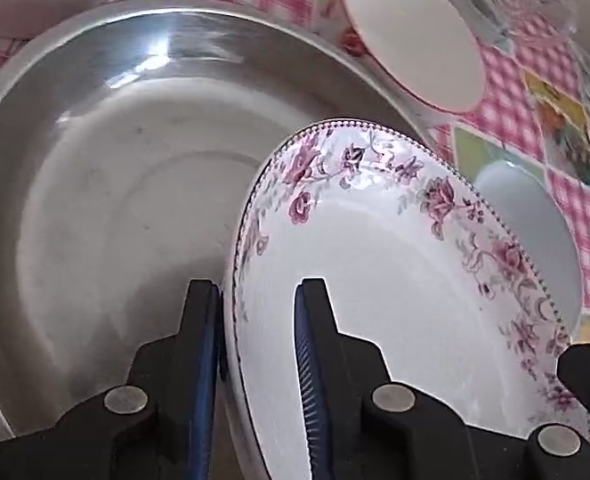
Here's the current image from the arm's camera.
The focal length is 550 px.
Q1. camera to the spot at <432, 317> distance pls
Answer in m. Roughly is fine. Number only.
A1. 0.21

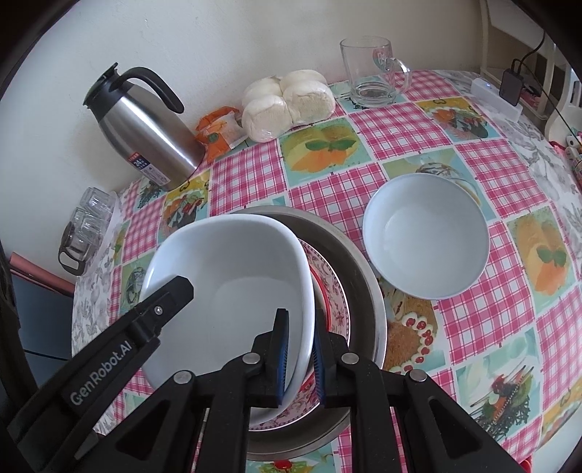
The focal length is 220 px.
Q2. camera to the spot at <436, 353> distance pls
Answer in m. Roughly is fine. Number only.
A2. 0.16

